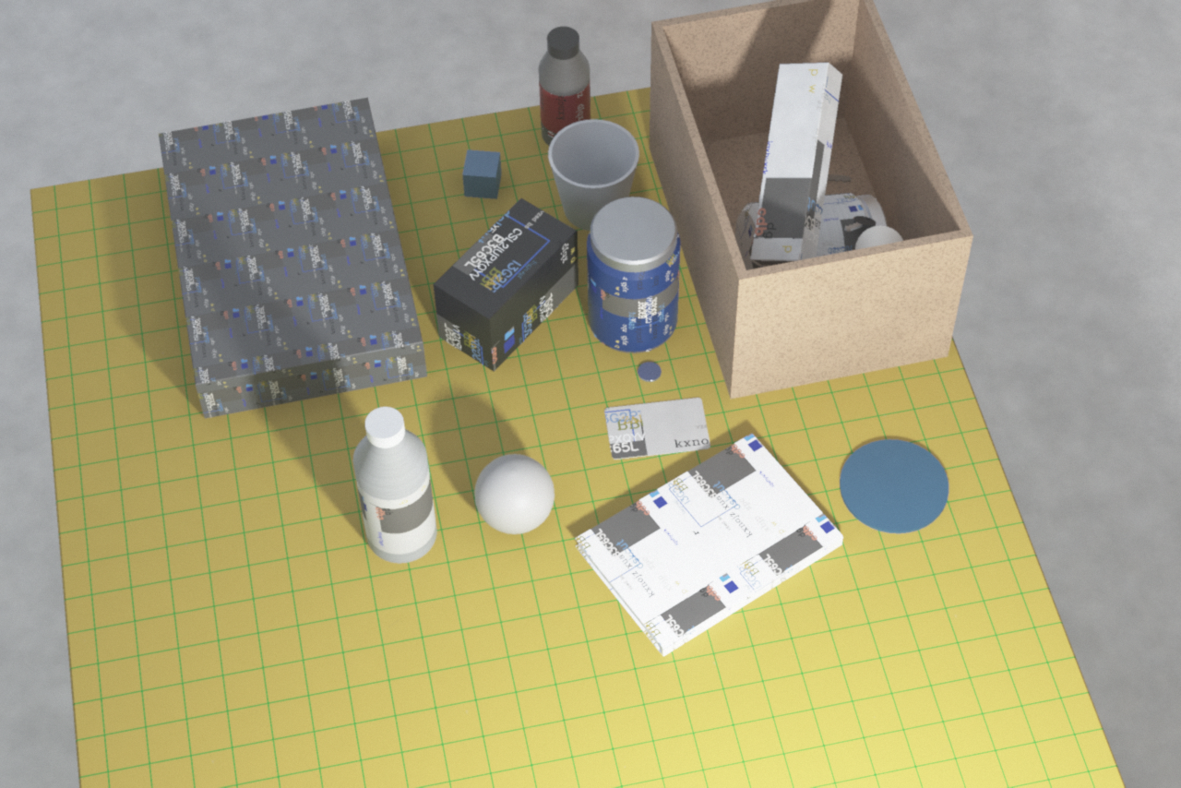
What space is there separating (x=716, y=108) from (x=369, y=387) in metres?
0.43

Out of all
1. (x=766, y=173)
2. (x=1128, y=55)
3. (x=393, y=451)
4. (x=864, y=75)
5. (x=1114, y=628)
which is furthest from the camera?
(x=1128, y=55)

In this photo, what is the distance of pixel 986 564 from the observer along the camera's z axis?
180.3 cm

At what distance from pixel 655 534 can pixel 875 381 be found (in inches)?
10.13

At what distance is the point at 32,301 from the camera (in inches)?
112.23

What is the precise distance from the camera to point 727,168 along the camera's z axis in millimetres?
2051

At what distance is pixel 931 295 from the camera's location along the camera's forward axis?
1.84 meters

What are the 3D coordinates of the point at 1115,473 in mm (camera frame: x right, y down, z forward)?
(649, 99, 2678)

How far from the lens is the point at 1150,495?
8.725 feet

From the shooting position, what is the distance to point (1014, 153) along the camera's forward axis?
9.773ft

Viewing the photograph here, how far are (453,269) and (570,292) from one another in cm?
13.1

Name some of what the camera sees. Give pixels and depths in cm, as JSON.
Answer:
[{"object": "book", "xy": [708, 543], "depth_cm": 180.1}, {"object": "bottle", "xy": [563, 83], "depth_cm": 199.5}]

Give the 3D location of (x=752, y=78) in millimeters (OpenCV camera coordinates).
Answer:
(151, -293, 2011)

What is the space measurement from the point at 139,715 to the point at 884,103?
83.8cm

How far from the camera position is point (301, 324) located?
188.9 centimetres

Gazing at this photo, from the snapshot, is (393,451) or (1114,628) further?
(1114,628)

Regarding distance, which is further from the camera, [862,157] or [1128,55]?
[1128,55]

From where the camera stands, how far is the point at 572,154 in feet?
6.59
